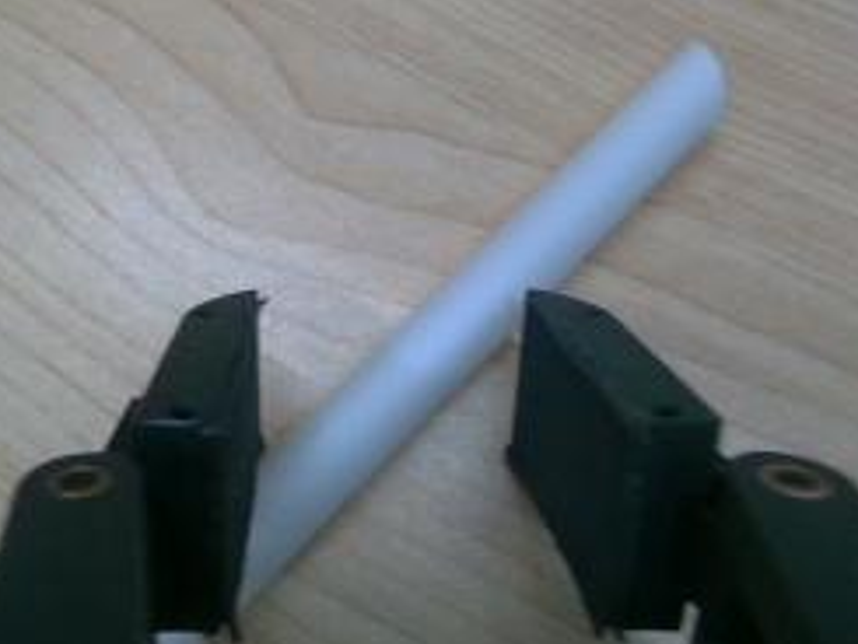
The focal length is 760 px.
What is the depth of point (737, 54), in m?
0.129
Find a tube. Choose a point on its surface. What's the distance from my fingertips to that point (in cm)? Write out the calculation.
Where the fingertips would meet: pixel (388, 348), depth ≈ 11.2 cm
Tube: pixel (534, 253), depth ≈ 11.4 cm
Ahead = object depth - fingertip depth = 11.4 - 11.2 = 0.2 cm
Right of the fingertips ≈ 2.2 cm
Down from the fingertips ≈ -1.4 cm
Distance = sqrt(ahead^2 + right^2 + down^2) = sqrt(0.2^2 + 2.2^2 + (-1.4)^2) = 2.6 cm
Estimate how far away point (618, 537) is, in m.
0.070
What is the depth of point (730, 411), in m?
0.110
